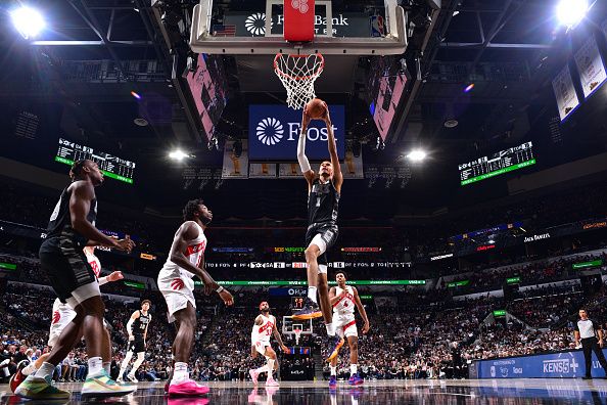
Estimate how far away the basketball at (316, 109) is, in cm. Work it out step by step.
Edge pixels: (304, 108), (326, 108)
Physical size ~ 27.2 cm
Size in pixels = 326 - 304 = 22 px
Focal length ~ 440 px
Depth = focal length * physical size / size in pixels = 440 * 27.2 / 22 = 544.0 cm
